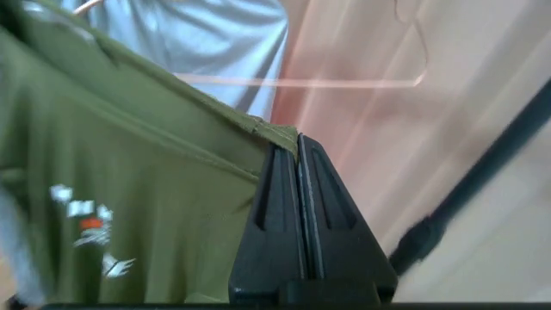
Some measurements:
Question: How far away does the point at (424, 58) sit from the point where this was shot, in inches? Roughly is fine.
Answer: 17 in.

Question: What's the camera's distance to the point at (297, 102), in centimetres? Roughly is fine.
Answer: 56 cm.

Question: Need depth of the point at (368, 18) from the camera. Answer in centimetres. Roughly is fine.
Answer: 44 cm.

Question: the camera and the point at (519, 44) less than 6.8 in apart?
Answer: No.

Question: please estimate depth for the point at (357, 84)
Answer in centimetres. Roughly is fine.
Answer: 50 cm.

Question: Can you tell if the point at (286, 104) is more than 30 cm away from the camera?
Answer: Yes.

